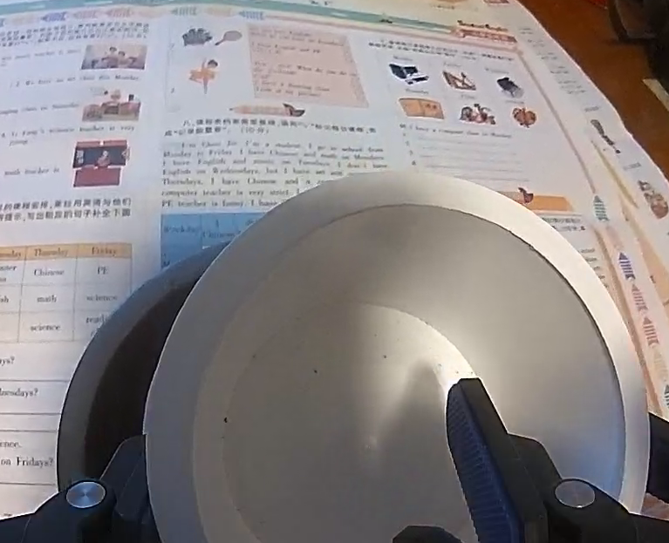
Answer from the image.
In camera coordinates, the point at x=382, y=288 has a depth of 13.0 cm.
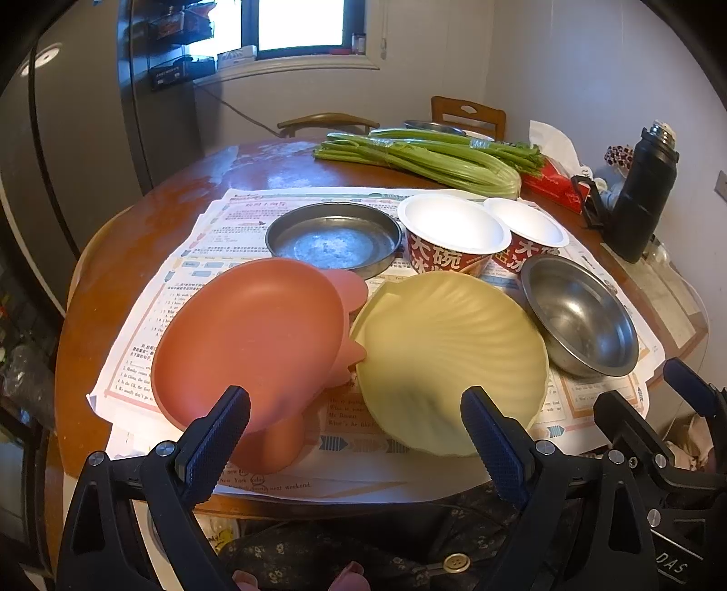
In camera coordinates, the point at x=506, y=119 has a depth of 104.2 cm.
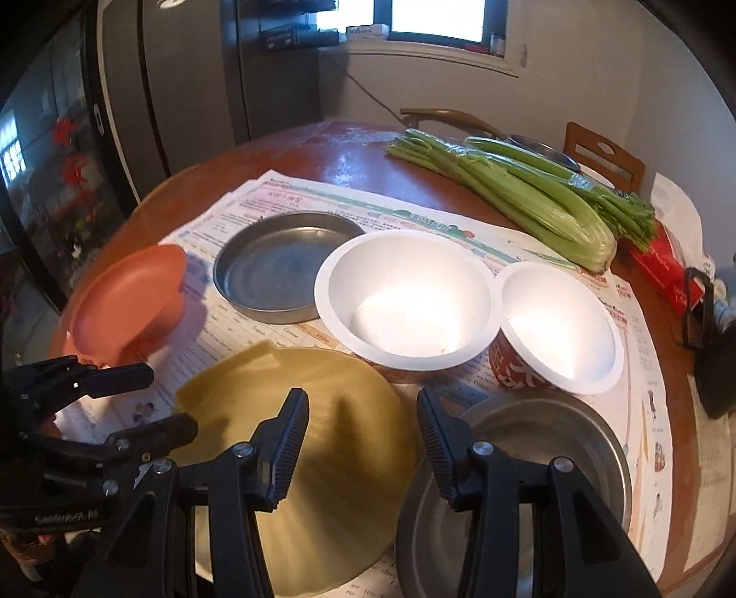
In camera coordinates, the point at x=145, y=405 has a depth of 15.9 cm.
